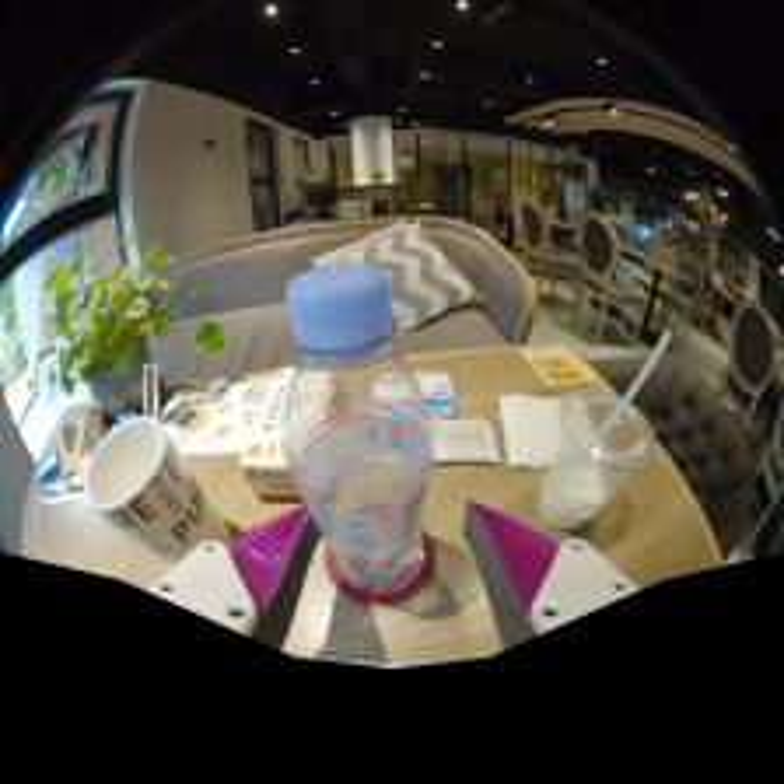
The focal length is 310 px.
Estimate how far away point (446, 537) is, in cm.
23.7
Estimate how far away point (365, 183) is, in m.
3.957
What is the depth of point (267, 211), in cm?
330.8
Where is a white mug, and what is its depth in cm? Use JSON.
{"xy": [148, 484], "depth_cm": 13.0}
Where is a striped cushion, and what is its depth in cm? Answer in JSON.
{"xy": [421, 267], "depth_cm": 102.9}
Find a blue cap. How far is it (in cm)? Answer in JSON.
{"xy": [341, 309], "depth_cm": 8.0}
